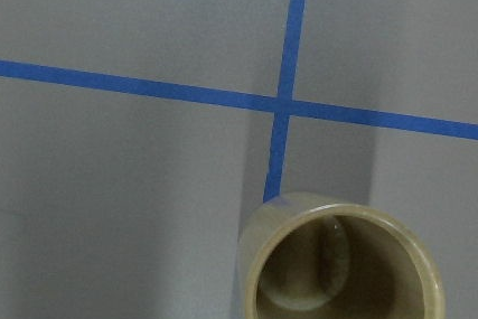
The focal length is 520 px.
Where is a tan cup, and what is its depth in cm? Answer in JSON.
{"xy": [344, 301], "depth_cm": 31.6}
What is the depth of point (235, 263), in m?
0.34
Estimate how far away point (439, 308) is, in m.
0.21
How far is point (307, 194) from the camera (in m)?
0.33
